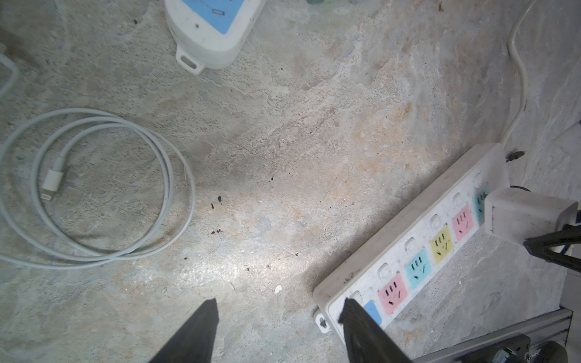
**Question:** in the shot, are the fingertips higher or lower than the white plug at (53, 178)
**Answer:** The fingertips are lower in the shot.

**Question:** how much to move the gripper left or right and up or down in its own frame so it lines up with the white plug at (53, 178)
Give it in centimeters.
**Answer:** In the end effector's frame, pointing the fingers straight at the white plug at (53, 178) calls for a shift of 14.5 centimeters left and 3.6 centimeters up.

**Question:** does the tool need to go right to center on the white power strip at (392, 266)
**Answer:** Yep.

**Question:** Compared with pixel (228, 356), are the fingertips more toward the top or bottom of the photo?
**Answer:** The fingertips are nearer the top of the photo than pixel (228, 356).

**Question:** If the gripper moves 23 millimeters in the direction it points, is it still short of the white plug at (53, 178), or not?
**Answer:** Yep.

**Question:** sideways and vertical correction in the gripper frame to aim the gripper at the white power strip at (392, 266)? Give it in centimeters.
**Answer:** It's 11.4 centimeters right and 7.3 centimeters down in the gripper's frame.

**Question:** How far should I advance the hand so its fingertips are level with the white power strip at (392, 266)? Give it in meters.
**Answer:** Still 0.092 meters.

